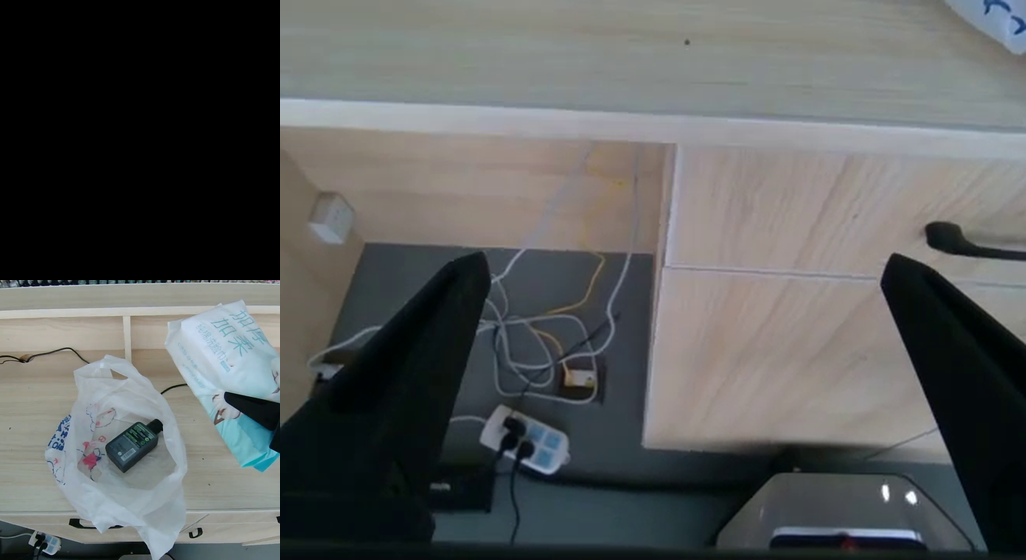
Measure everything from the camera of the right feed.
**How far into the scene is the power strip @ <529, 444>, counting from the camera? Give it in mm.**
Approx. 985 mm.

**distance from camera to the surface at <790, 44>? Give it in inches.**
Approx. 10.3 in.

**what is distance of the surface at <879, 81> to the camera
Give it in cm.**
Approx. 25.3 cm.

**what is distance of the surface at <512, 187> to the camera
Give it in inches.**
Approx. 38.8 in.

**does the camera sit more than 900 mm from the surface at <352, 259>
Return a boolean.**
True

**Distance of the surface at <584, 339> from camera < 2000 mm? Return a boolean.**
True

